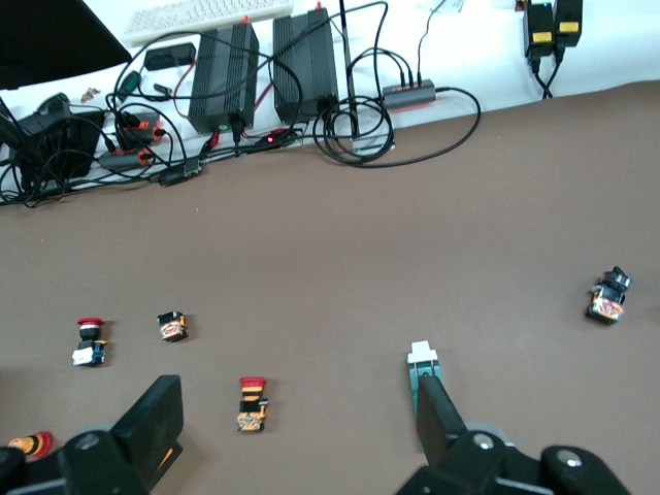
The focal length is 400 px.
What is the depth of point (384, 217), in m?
0.682
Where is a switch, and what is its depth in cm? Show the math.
Position in the image: (424, 364)
Opposite edges: (408, 377), (441, 373)
Span in the image = sqrt((441 - 408)^2 + (377 - 373)^2) = 33 px
Actual span ≈ 4.4 cm
Depth = focal length * actual span / span in the image = 400 * 4.4 / 33 = 53.3 cm
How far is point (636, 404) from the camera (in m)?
0.510
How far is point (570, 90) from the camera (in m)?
0.717
